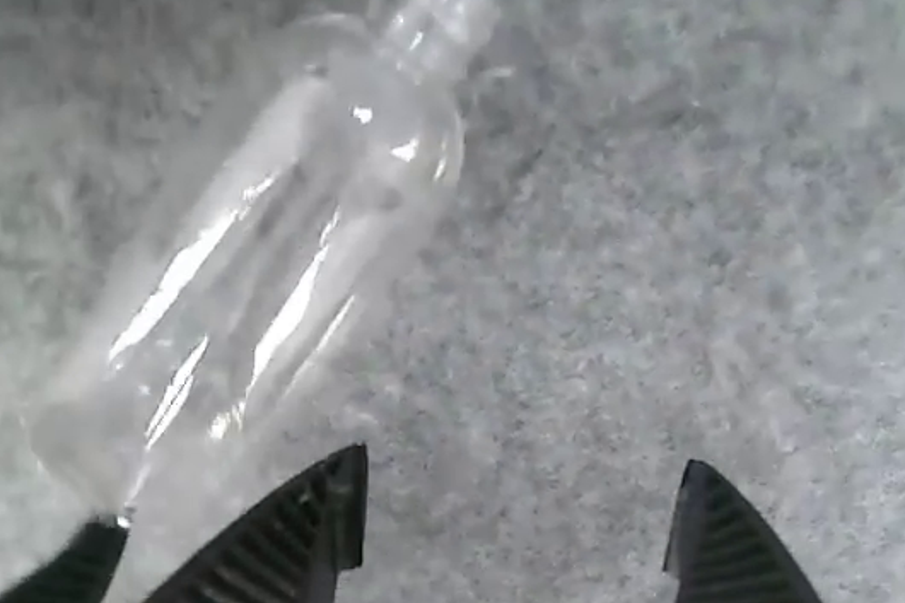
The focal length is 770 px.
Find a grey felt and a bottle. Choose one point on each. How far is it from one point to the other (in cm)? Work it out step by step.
Grey felt: at (707, 251), depth ~ 16.1 cm
Bottle: at (318, 180), depth ~ 15.8 cm
Gap across the image ~ 8.2 cm
Depth gap = 16.1 - 15.8 = 0.3 cm
Distance = sqrt(gap across the image**2 + depth gap**2) = sqrt(8.2**2 + 0.3**2) = 8.2 cm
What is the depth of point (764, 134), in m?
0.152
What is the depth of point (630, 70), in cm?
14.9
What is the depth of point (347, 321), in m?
0.169
